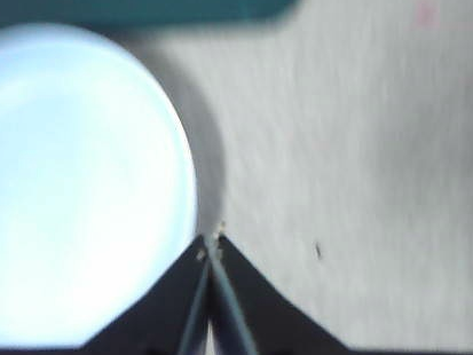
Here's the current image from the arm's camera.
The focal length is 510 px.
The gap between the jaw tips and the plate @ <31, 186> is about 0.215 m.
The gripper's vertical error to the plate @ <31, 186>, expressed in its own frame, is 0.061 m down.
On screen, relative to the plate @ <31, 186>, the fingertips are lower.
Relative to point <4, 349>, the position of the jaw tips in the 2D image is higher.
